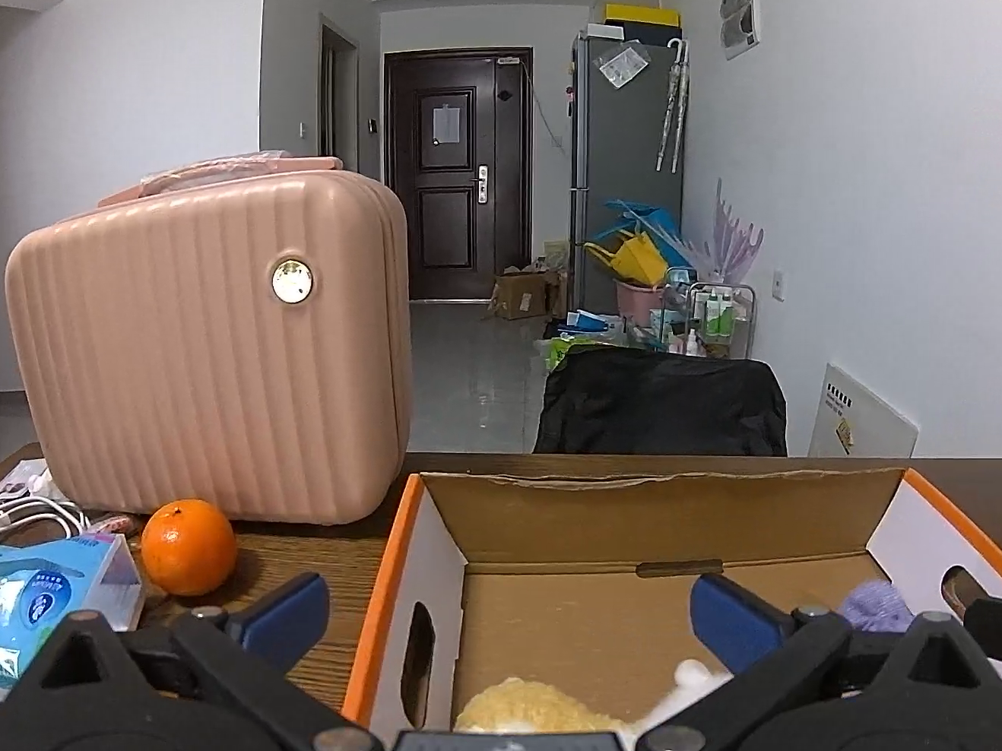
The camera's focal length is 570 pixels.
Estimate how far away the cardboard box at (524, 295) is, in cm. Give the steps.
Physical size ~ 38.4 cm
Opposite edges: (493, 295), (546, 295)
Apparent size = 546 - 493 = 53 px
Depth = focal length * physical size / apparent size = 570 * 38.4 / 53 = 413.0 cm
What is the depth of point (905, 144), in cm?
87.3
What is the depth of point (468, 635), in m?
0.291
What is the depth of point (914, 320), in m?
0.941
